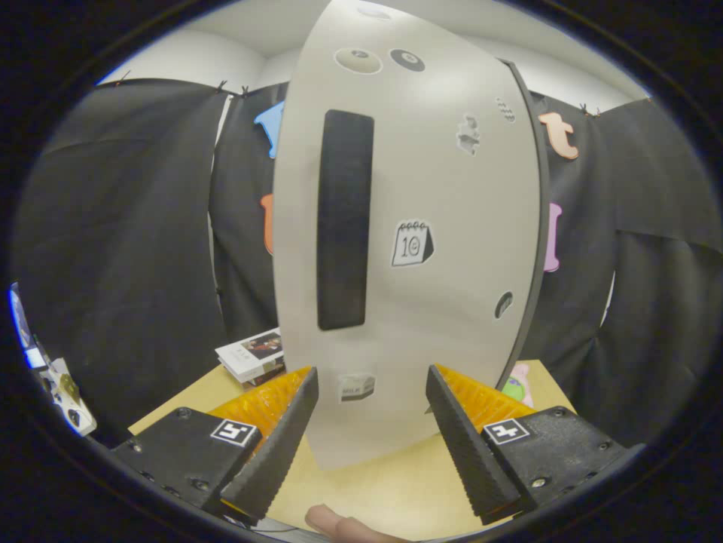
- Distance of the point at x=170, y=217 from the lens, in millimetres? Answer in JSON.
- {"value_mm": 751}
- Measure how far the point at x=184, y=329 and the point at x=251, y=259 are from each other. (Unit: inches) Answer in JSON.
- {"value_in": 18.5}
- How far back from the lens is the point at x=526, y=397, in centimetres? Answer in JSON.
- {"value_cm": 48.6}
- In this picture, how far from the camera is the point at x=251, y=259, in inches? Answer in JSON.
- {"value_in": 36.8}
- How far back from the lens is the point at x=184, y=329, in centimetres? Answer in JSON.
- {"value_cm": 83.8}
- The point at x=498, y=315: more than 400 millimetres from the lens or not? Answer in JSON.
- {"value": false}
